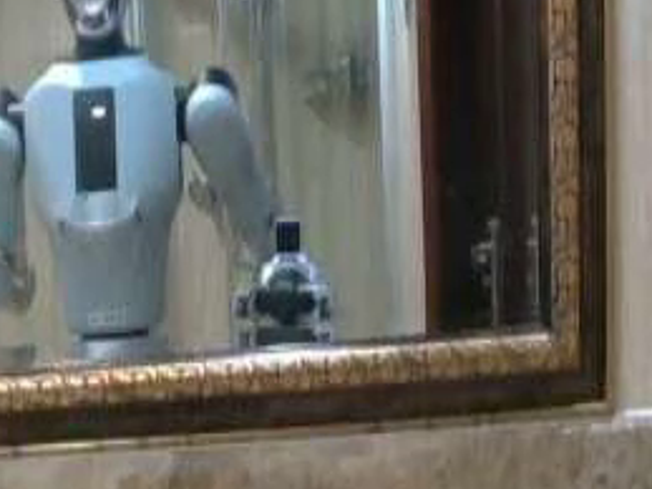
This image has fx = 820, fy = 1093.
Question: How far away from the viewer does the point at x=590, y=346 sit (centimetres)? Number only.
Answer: 68.7

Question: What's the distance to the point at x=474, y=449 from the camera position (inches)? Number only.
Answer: 26.0

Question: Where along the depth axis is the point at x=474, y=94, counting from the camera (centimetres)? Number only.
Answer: 181.1

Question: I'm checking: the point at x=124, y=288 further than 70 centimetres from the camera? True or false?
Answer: true

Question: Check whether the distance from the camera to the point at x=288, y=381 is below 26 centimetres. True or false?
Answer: false

